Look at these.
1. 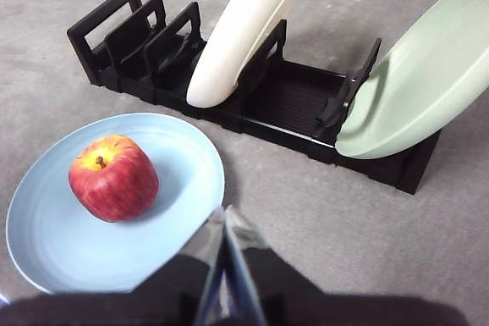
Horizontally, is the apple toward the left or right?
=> Left
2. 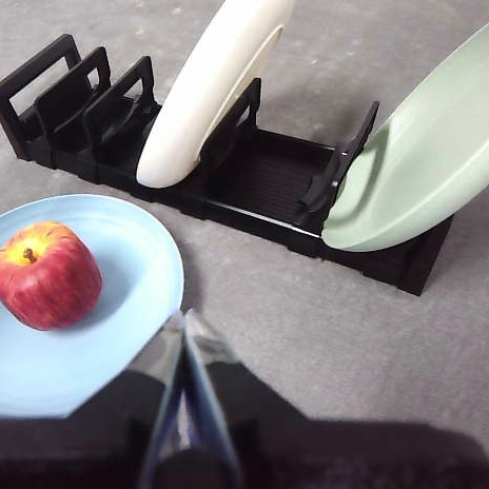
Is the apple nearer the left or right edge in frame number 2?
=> Left
